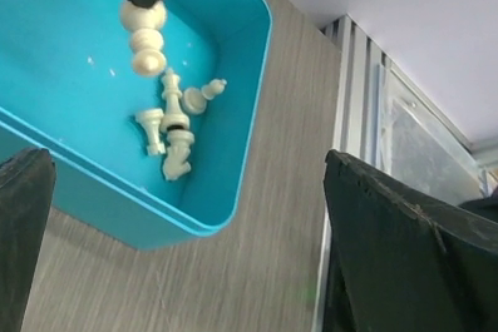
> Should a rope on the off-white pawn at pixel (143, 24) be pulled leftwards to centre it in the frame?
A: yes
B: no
B
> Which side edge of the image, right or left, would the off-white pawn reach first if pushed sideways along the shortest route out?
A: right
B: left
B
